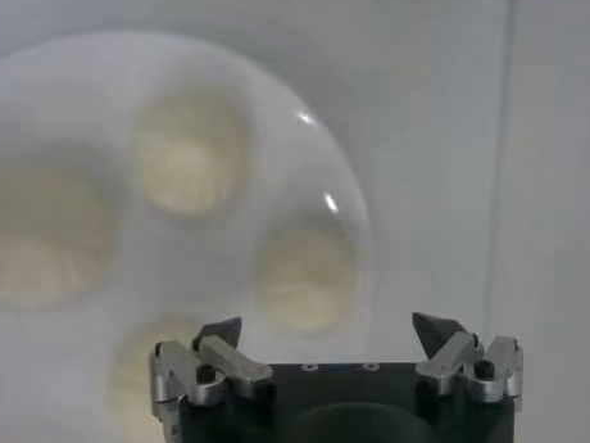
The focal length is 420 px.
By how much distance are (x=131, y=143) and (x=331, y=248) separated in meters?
0.17

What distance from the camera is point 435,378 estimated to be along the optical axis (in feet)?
0.49

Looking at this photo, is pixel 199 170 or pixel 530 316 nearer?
pixel 199 170

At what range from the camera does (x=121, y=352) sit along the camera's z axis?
0.28m

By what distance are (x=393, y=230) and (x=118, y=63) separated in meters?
0.26

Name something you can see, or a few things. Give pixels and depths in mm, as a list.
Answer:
- baozi [307,277]: 341 mm
- plate [90,72]: 260 mm

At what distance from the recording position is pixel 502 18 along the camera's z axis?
467mm

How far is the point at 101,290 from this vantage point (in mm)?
275

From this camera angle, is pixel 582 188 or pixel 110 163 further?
pixel 582 188

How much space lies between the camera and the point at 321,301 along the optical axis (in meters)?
0.35

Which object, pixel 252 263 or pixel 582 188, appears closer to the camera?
pixel 252 263

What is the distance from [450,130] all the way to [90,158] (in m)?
0.33

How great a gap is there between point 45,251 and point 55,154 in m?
0.06

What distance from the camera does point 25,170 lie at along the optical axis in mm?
253

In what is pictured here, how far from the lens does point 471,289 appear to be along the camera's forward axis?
1.432ft

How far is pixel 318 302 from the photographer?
1.132 ft

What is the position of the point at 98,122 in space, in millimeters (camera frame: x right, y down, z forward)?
(-124, -62, 272)

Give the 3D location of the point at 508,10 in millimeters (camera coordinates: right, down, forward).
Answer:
(244, -240, 472)
